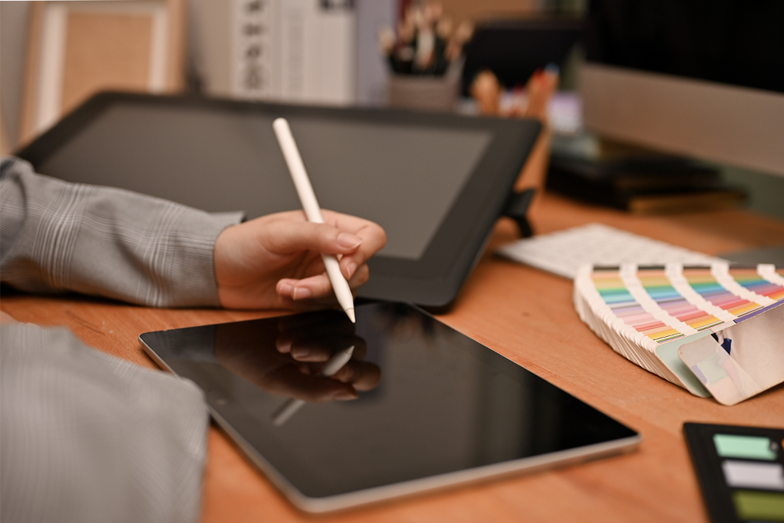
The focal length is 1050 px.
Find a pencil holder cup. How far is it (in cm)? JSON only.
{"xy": [423, 91], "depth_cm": 108.1}
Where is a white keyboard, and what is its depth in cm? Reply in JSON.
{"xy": [595, 250], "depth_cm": 85.1}
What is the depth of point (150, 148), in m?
0.870
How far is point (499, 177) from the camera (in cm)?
80.5
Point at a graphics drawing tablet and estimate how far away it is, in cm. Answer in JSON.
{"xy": [340, 159], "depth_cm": 84.4}
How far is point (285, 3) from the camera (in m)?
1.202
